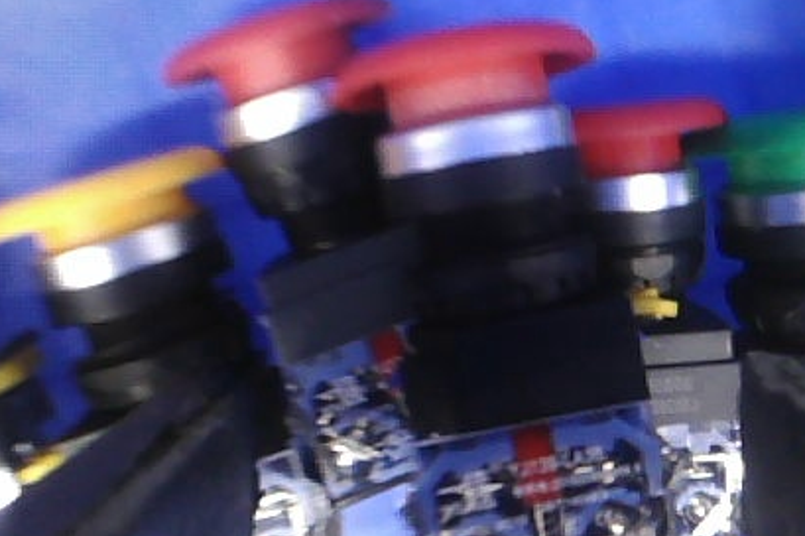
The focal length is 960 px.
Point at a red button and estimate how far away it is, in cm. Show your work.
Pixel: (296, 44)
Edge pixels: (173, 83), (383, 16)
Size in the image = √((383 − 173)² + (83 − 16)²) = 220 px
Real size ≈ 3.4 cm
Depth = focal length × real size / size in the image = 960 × 3.4 / 220 = 14.8 cm
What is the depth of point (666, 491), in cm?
12.8
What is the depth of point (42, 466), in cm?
14.5
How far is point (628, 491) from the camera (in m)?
0.126
